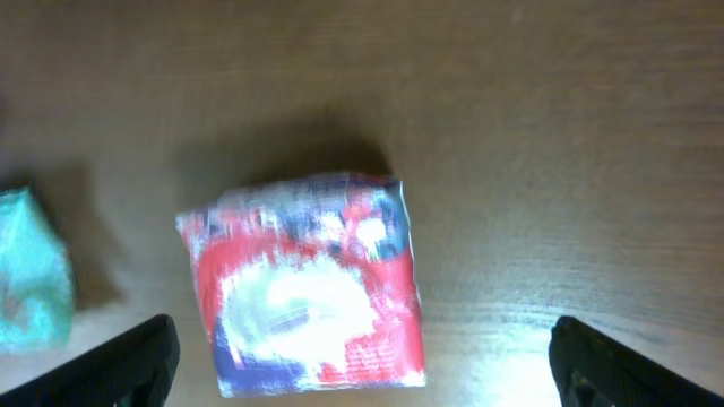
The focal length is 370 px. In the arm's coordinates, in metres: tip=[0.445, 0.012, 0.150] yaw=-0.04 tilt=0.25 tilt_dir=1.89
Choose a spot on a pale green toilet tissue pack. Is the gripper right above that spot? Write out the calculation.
Pale green toilet tissue pack: pixel (36, 273)
Spot straight below the gripper: (376, 235)
Offset right in the image ≈ -0.244 m
Offset up in the image ≈ -0.047 m
Image right, in the arm's axes = (cos(yaw), sin(yaw)) = (cos(-0.04), sin(-0.04)) = (0.999, -0.040)
Image up, in the arm's axes = (-sin(yaw), cos(yaw)) = (0.040, 0.999)
Move = offset right × image right + offset up × image up = -0.244 × (0.999, -0.040) + (-0.047) × (0.040, 0.999) = (-0.246, -0.037) m
New position = tip + move = (0.445, 0.012) + (-0.246, -0.037) = (0.199, -0.025) m
Length of the move = √((-0.246)² + (-0.037)²) = 0.249 m
Lined up (within 0.02 m)? 0.249 ≥ 0.02, so no
